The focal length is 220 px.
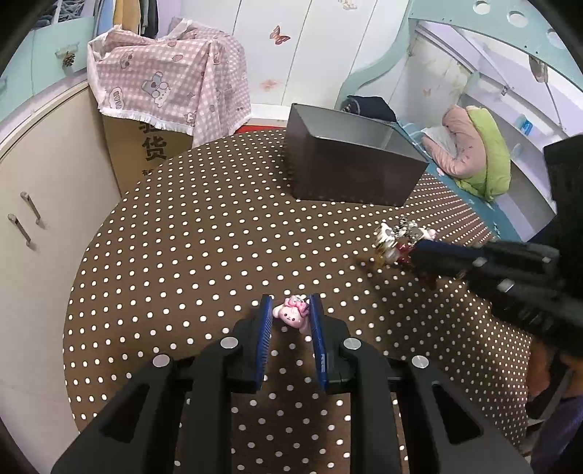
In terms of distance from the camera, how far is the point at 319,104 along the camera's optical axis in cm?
136.9

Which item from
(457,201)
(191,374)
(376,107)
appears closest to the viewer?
(191,374)

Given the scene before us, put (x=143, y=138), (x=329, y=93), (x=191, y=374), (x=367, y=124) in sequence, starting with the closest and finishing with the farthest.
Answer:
(x=191, y=374) < (x=367, y=124) < (x=143, y=138) < (x=329, y=93)

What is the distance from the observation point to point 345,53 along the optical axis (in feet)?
3.47

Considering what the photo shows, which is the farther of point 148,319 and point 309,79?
point 309,79

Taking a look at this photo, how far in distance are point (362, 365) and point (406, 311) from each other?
11.9cm

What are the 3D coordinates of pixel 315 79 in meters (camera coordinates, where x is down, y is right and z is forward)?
(-1.103, 0.147, 1.207)

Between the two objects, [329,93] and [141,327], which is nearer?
[141,327]

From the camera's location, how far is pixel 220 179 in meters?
0.21

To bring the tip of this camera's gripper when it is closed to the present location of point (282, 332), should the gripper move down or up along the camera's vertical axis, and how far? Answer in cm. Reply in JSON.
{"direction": "down", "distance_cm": 2.0}

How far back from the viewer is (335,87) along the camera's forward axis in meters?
1.27

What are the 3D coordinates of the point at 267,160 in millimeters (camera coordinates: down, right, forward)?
(-99, -29, 252)

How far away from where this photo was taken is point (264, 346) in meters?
0.09

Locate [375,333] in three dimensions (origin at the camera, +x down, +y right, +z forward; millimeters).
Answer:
(64, 60, 146)

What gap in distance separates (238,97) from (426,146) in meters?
1.28

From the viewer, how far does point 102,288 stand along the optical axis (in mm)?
118

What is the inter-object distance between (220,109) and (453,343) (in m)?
0.89

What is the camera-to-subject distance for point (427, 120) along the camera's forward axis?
1511 millimetres

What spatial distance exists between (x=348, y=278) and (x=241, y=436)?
13.6cm

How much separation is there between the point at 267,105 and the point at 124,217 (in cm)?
141.9

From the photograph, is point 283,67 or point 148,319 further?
point 283,67

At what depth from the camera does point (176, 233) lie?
16.3 centimetres

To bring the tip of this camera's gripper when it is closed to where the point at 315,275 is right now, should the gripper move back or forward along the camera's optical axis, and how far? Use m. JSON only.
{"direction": "forward", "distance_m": 0.036}

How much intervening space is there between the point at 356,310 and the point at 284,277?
2.28 inches

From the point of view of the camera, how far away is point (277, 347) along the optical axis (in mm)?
128

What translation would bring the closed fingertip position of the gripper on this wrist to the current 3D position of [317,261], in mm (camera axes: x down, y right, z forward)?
(-22, 20, 45)

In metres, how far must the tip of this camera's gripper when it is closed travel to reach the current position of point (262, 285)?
0.03
